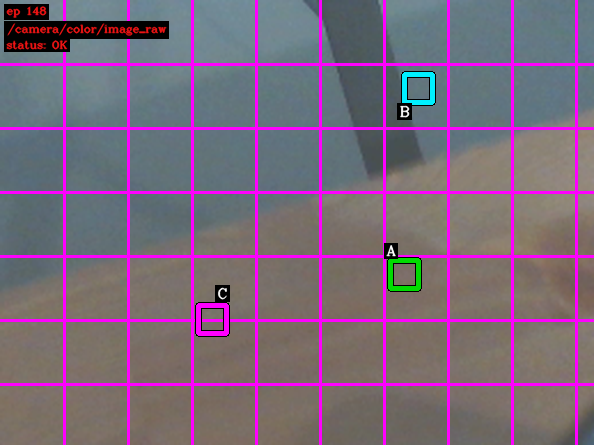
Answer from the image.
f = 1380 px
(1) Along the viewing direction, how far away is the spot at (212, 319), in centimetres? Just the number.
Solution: 55.4
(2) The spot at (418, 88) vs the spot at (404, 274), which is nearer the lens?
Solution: spot at (404, 274)
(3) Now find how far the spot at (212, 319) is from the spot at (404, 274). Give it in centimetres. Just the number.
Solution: 7.9
